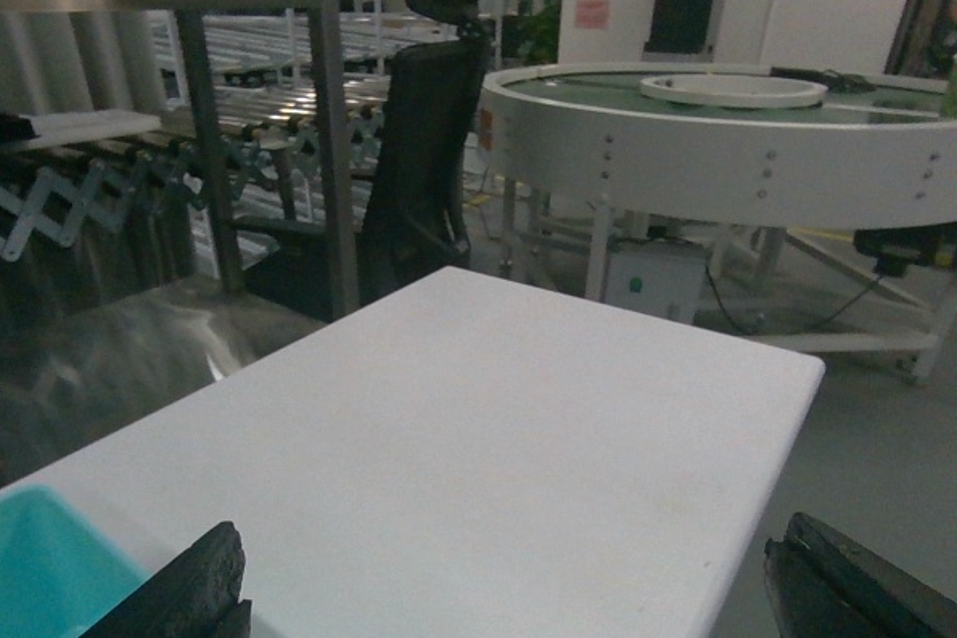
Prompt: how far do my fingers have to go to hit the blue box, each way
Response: left by 24.5 centimetres, down by 20.0 centimetres and forward by 17.7 centimetres

